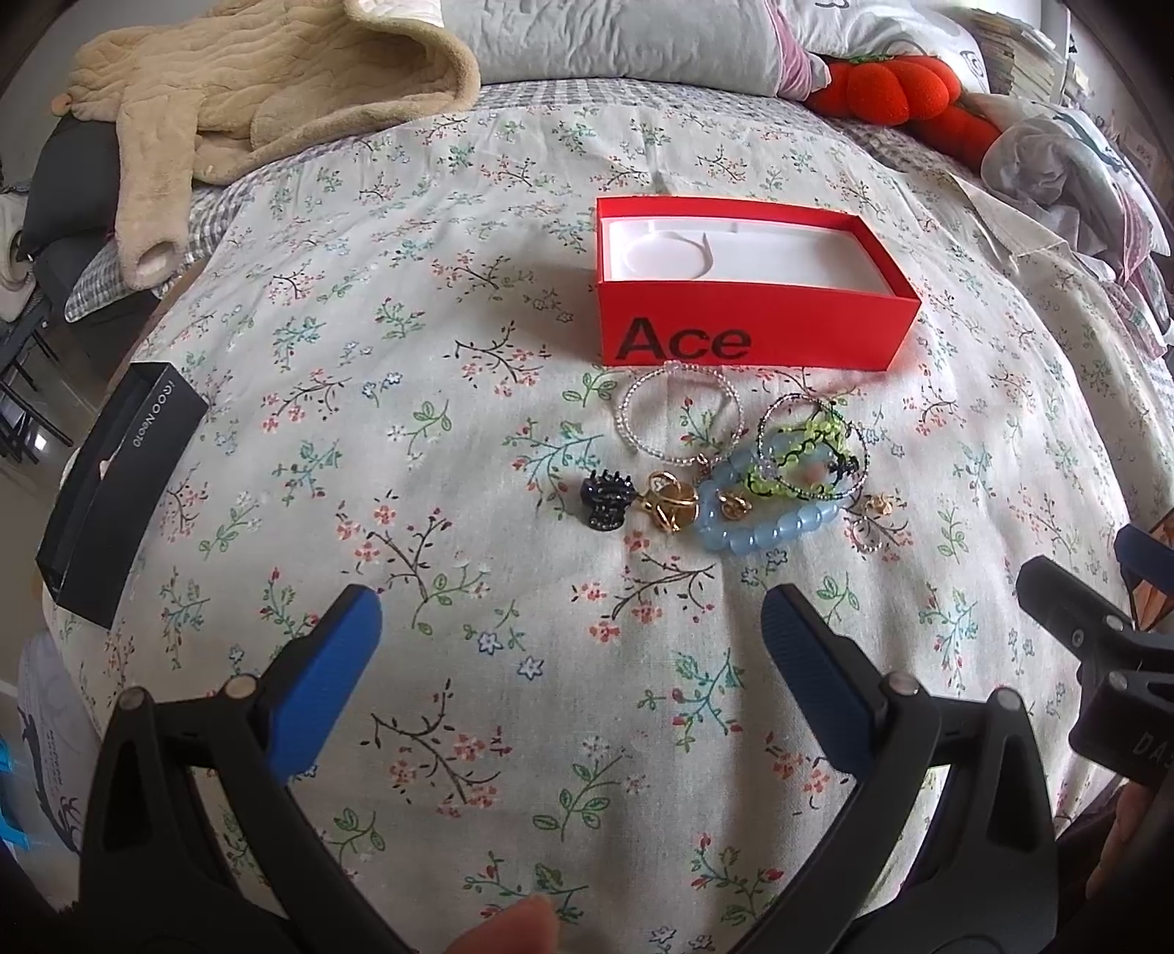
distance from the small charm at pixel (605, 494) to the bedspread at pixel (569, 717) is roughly 3.6 inches
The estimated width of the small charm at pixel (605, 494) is 0.8 inches.
